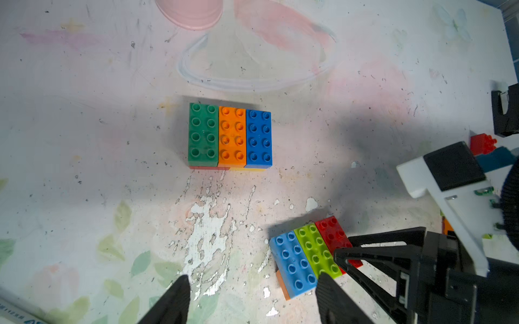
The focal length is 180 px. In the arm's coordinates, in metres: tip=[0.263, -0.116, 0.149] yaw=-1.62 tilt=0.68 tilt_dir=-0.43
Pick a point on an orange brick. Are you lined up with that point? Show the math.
Orange brick: pixel (232, 137)
Spot straight below the gripper: (221, 234)
Offset right in the image ≈ 0.005 m
Offset up in the image ≈ 0.106 m
Image right, in the arm's axes = (cos(yaw), sin(yaw)) = (cos(-1.62), sin(-1.62)) = (-0.049, -0.999)
Image up, in the arm's axes = (-sin(yaw), cos(yaw)) = (0.999, -0.049)
Move = offset right × image right + offset up × image up = 0.005 × (-0.049, -0.999) + 0.106 × (0.999, -0.049) = (0.106, -0.010) m
Target = tip + move = (0.263, -0.116) + (0.106, -0.010) = (0.369, -0.126) m
Distance to move = √(0.106² + (-0.010)²) = 0.106 m
Lined up (within 0.02 m)? 0.106 ≥ 0.02, so no
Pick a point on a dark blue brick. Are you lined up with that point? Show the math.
Dark blue brick: pixel (259, 138)
Spot straight below the gripper: (221, 234)
Offset right in the image ≈ 0.038 m
Offset up in the image ≈ 0.108 m
Image right, in the arm's axes = (cos(yaw), sin(yaw)) = (cos(-1.62), sin(-1.62)) = (-0.049, -0.999)
Image up, in the arm's axes = (-sin(yaw), cos(yaw)) = (0.999, -0.049)
Move = offset right × image right + offset up × image up = 0.038 × (-0.049, -0.999) + 0.108 × (0.999, -0.049) = (0.106, -0.043) m
Target = tip + move = (0.263, -0.116) + (0.106, -0.043) = (0.369, -0.159) m
Distance to move = √(0.106² + (-0.043)²) = 0.114 m
Lined up (within 0.02 m)? 0.114 ≥ 0.02, so no
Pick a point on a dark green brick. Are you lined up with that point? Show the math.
Dark green brick: pixel (203, 134)
Spot straight below the gripper: (221, 234)
Offset right in the image ≈ -0.027 m
Offset up in the image ≈ 0.107 m
Image right, in the arm's axes = (cos(yaw), sin(yaw)) = (cos(-1.62), sin(-1.62)) = (-0.049, -0.999)
Image up, in the arm's axes = (-sin(yaw), cos(yaw)) = (0.999, -0.049)
Move = offset right × image right + offset up × image up = -0.027 × (-0.049, -0.999) + 0.107 × (0.999, -0.049) = (0.108, 0.022) m
Target = tip + move = (0.263, -0.116) + (0.108, 0.022) = (0.371, -0.094) m
Distance to move = √(0.108² + 0.022²) = 0.110 m
Lined up (within 0.02 m)? 0.110 ≥ 0.02, so no
